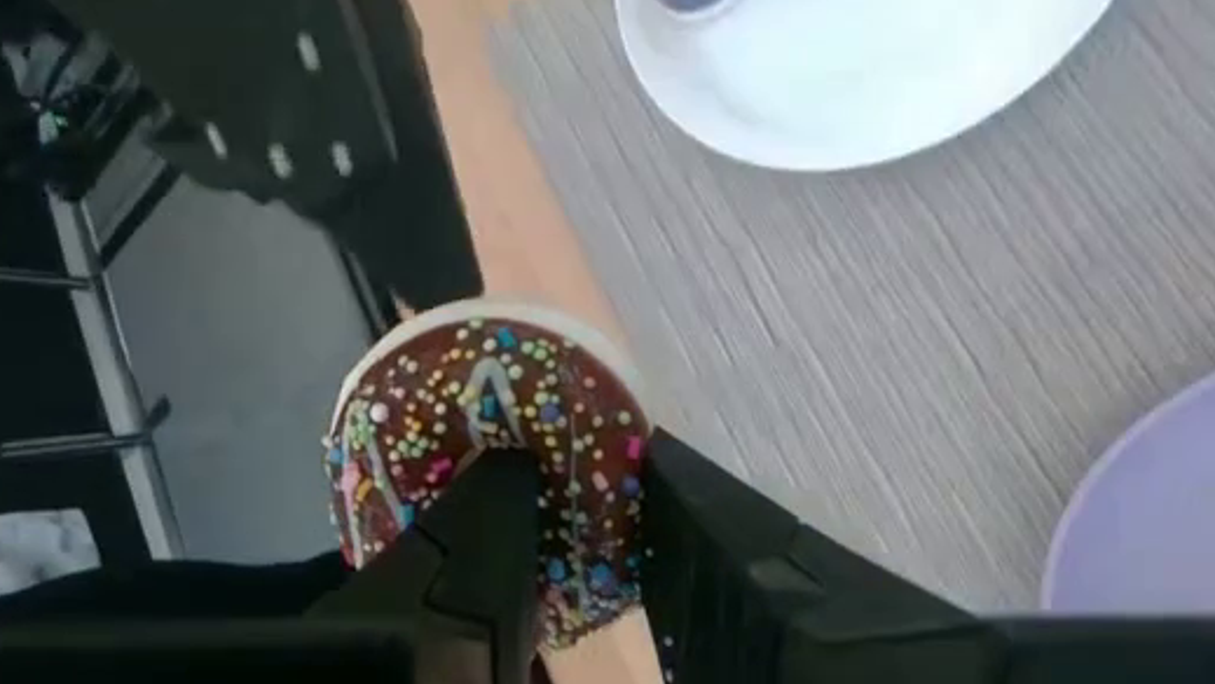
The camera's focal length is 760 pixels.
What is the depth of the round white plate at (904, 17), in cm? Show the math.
Real size ~ 17.0 cm
Edge pixels: (623, 43), (1075, 43)
Apparent size = 1075 - 623 = 452 px
Distance from the camera = focal length * real size / apparent size = 760 * 17.0 / 452 = 28.6 cm
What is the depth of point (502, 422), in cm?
9.9
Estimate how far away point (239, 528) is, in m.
1.90
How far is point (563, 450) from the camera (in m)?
0.10
